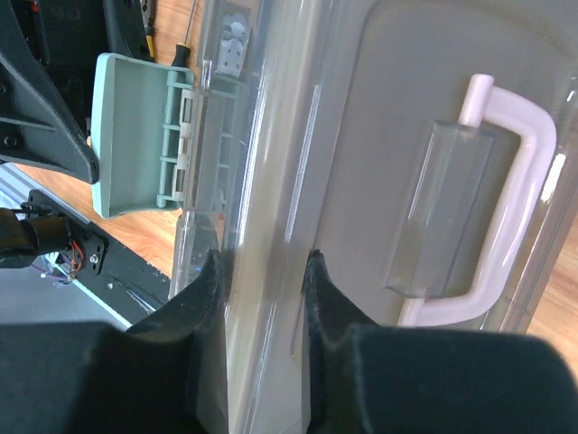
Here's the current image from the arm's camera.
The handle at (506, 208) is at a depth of 183 millimetres.
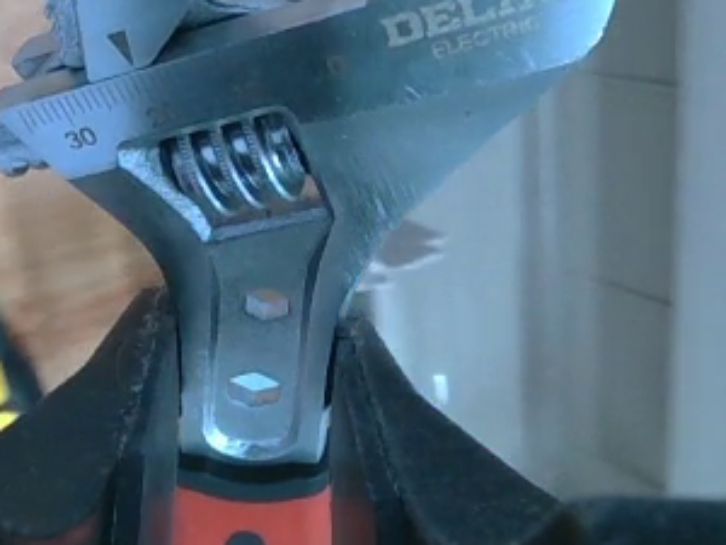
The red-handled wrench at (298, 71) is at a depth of 100 millimetres.
